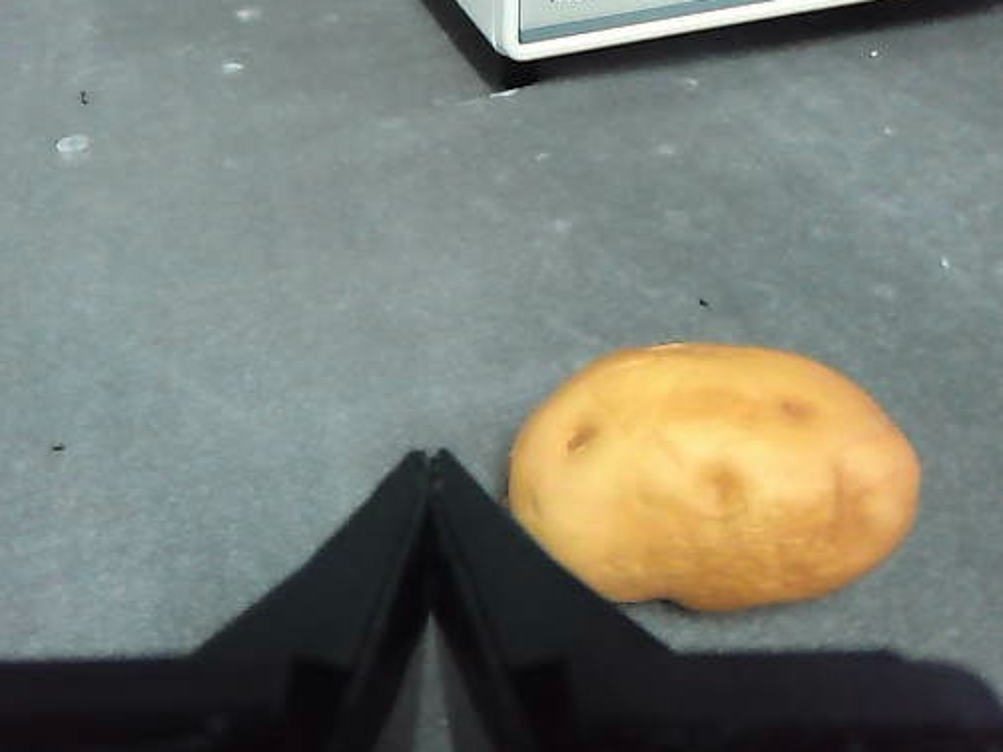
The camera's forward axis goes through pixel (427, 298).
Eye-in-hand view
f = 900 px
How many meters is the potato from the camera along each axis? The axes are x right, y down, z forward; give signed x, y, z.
[0.062, 0.039, 0.199]
